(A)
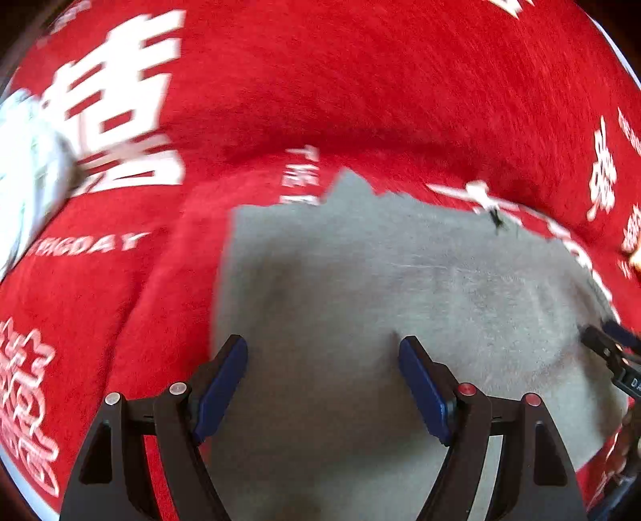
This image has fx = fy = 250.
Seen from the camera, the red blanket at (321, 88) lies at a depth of 19 cm.
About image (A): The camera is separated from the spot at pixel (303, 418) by 10 cm.
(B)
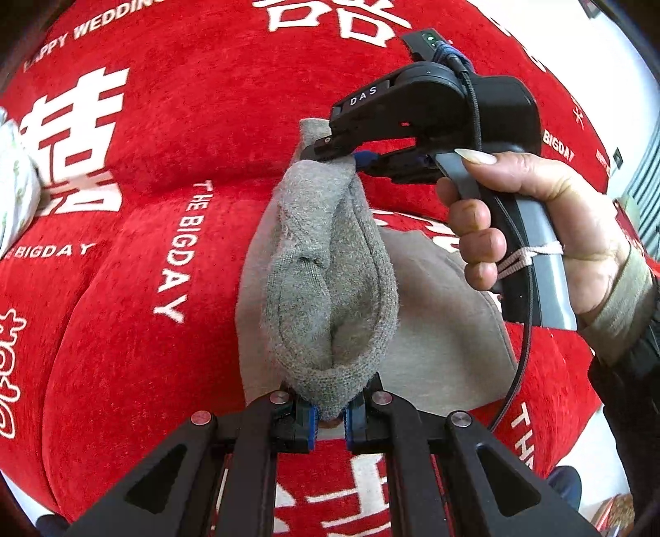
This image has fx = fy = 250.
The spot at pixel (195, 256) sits 26 cm from the camera.
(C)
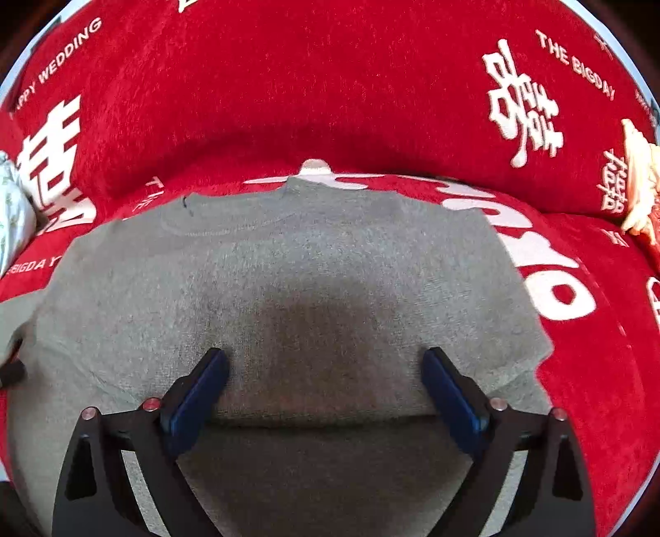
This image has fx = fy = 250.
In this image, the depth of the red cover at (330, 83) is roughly 21 cm.
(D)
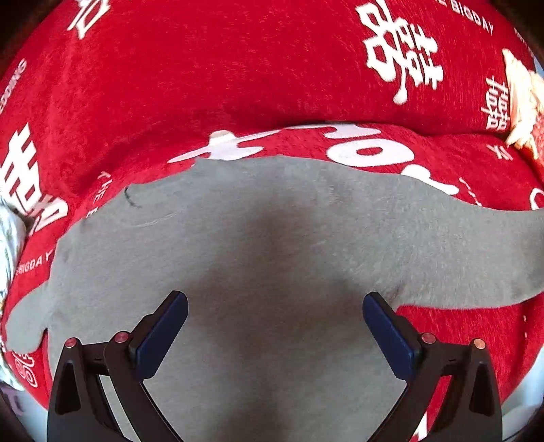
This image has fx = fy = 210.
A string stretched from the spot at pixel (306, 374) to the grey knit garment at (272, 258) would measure 9 cm.
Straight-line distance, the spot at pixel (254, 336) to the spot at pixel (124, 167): 36 cm.
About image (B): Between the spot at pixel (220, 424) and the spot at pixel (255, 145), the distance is 36 cm.
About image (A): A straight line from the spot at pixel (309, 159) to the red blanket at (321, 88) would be 9 cm long.
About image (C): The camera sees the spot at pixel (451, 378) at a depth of 8 cm.
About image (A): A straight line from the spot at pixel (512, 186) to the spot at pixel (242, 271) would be 37 cm long.
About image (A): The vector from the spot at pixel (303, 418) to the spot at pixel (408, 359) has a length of 6 cm.
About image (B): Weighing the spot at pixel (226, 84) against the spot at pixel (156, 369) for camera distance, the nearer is the spot at pixel (156, 369).
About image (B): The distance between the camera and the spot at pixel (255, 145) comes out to 32 cm.
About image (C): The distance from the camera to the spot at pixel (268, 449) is 9 cm.
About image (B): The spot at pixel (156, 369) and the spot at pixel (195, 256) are 14 cm apart.
